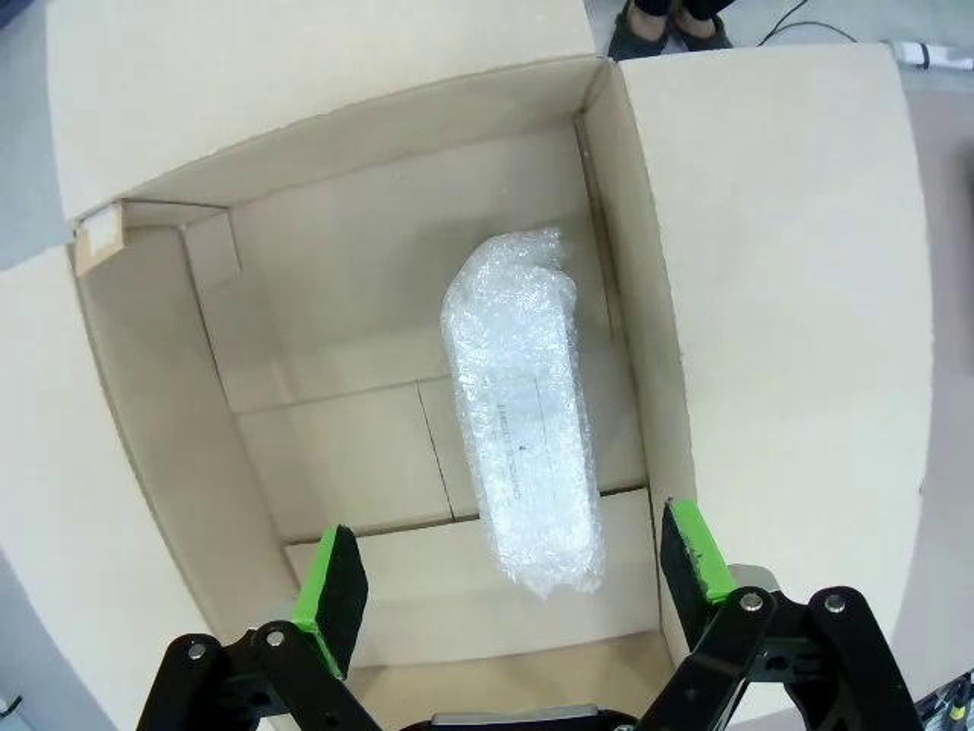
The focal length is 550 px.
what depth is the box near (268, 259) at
30.3 centimeters
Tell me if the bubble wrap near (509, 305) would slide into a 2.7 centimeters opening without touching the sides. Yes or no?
No
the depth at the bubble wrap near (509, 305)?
21.8 centimeters
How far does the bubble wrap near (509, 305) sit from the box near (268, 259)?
16.6 centimeters
